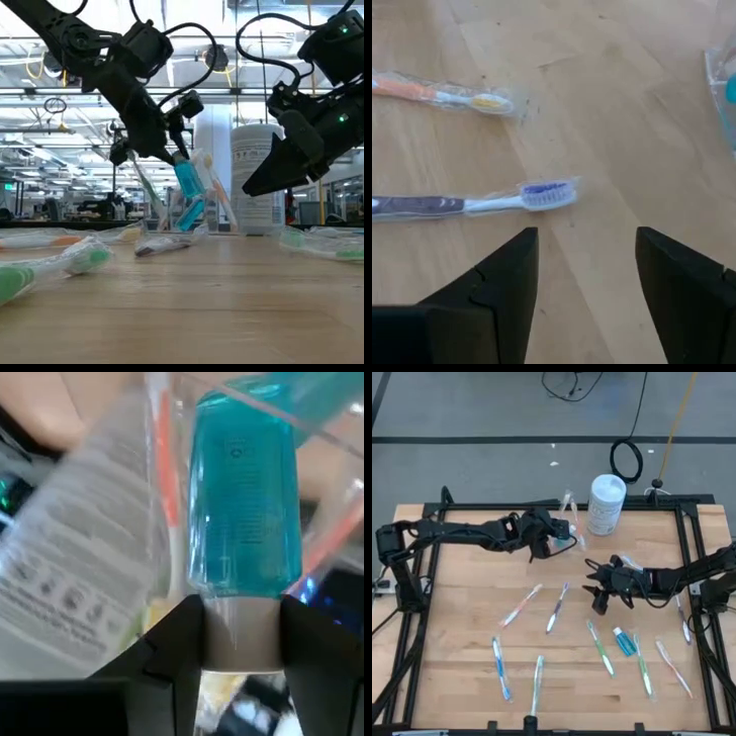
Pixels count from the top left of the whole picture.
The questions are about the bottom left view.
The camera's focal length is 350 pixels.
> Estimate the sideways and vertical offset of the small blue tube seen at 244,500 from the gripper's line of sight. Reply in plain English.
Shift it 0.0 cm right and 3.5 cm up.
